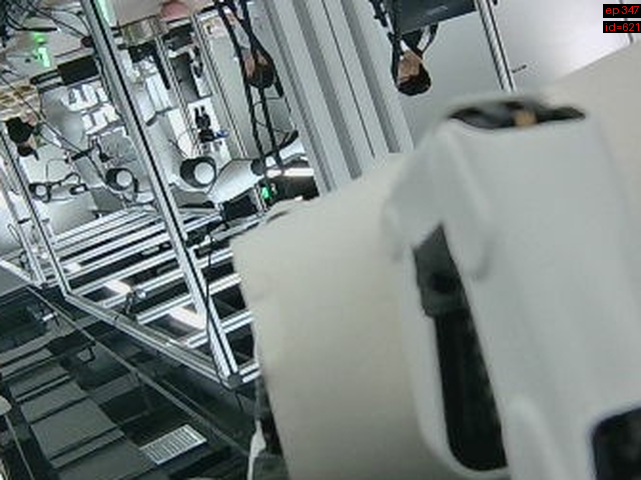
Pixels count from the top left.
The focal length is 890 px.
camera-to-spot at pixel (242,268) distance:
13.8 cm
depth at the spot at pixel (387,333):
12.2 cm
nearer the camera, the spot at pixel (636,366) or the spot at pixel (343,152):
the spot at pixel (636,366)
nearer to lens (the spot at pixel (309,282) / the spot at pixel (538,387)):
the spot at pixel (538,387)
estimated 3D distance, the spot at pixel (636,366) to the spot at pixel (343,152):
45.9 cm
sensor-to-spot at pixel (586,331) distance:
8.7 cm
